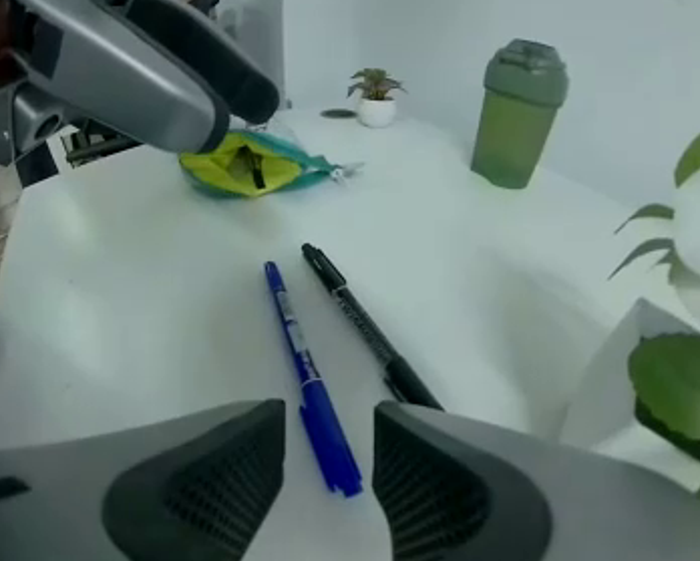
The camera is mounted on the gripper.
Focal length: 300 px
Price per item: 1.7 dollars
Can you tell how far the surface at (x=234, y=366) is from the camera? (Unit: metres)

0.151 m

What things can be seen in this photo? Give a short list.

Two pens, a pouch, a green bottle, potted plants, a white table and gripper parts

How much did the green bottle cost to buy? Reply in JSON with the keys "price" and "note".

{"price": null, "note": "The photo doesn't show what the bottle cost."}

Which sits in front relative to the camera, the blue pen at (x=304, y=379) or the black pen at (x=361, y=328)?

the blue pen

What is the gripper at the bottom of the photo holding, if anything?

Nothing; its jaws are open

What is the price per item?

1.7 dollars

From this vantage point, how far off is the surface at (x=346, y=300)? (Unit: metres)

0.177 m

